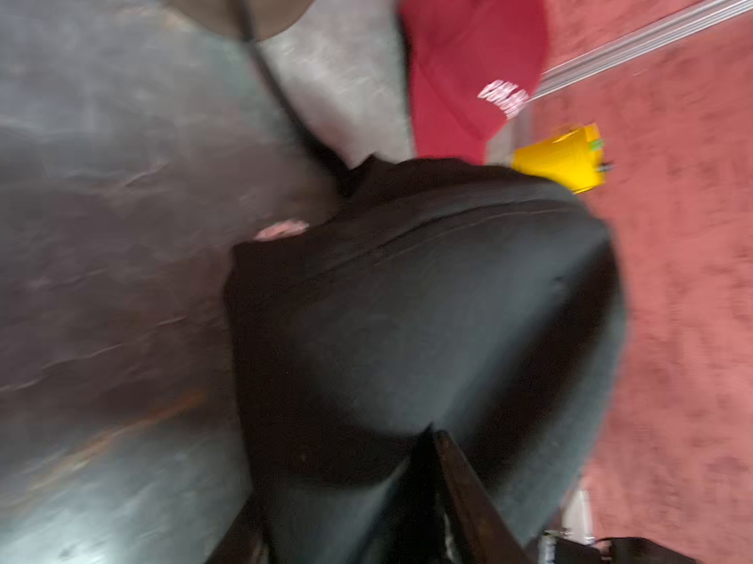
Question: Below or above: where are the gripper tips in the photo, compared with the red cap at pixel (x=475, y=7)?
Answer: below

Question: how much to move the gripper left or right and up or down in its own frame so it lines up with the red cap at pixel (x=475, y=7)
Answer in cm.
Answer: right 9.4 cm / up 13.1 cm

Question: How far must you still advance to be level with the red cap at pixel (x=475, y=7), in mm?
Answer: 295 mm

